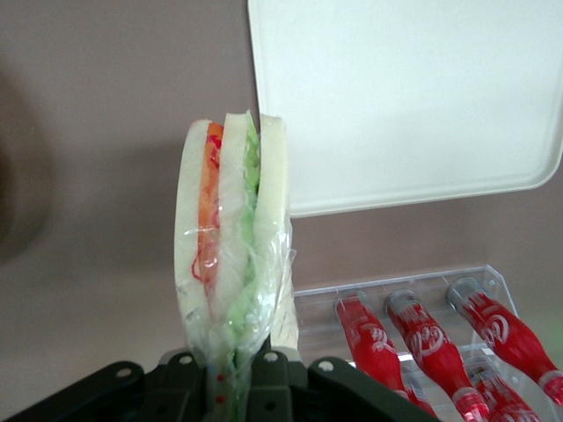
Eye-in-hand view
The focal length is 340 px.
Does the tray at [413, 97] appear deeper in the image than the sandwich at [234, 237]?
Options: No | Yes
Yes
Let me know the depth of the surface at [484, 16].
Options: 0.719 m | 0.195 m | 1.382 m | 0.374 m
0.374 m
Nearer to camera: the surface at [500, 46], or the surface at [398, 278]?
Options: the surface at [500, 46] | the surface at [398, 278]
the surface at [500, 46]
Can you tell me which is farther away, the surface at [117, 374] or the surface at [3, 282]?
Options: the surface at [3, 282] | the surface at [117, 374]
the surface at [3, 282]
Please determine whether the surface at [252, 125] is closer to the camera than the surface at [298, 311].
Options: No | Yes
Yes
